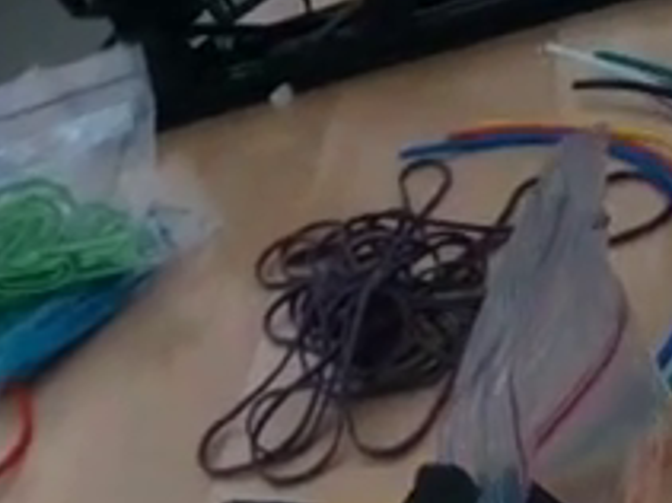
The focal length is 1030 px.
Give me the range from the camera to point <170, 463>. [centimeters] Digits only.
40.1
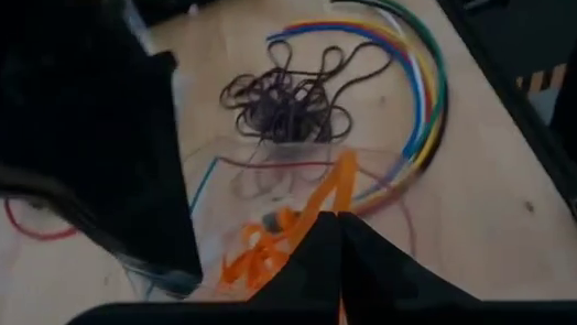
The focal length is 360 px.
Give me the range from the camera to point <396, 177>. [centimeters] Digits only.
29.4
